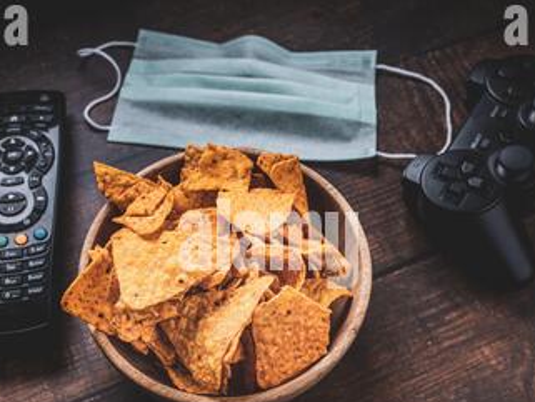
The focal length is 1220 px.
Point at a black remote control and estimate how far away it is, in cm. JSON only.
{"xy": [14, 219], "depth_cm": 78.4}
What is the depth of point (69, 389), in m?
0.763
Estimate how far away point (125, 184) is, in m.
0.725
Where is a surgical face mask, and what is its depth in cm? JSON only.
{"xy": [249, 97], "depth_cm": 85.2}
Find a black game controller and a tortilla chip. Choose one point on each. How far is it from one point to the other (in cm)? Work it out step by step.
Black game controller: at (500, 164), depth: about 77.3 cm
Tortilla chip: at (214, 329), depth: about 69.0 cm
Difference across the image: about 20.4 cm
Depth difference = 77.3 - 69.0 = 8.3 cm
Straight-line distance = sqrt(difference across the image^2 + depth difference^2) = sqrt(20.4^2 + 8.3^2) = 22.0 cm
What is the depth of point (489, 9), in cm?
87.3
